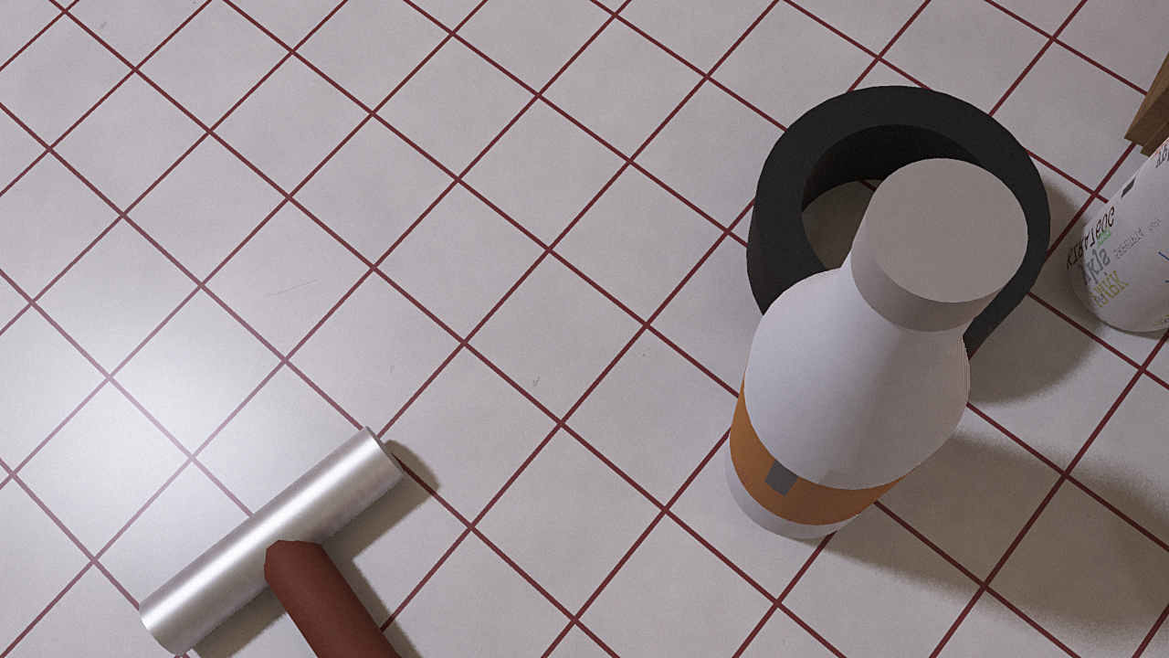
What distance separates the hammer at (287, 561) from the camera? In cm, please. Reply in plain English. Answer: Depth: 38.7 centimeters.
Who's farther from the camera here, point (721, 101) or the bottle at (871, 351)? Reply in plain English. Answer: Point (721, 101) is the more distant one.
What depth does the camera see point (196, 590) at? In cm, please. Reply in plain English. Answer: That's 38.5 centimeters.
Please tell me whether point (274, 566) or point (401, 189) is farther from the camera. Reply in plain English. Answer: My answer is point (401, 189).
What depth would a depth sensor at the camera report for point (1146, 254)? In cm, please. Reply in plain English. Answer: About 36.2 centimeters.
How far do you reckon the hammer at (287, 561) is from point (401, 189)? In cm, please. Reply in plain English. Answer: About 17.5 centimeters, straight-line.
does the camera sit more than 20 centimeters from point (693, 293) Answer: Yes.
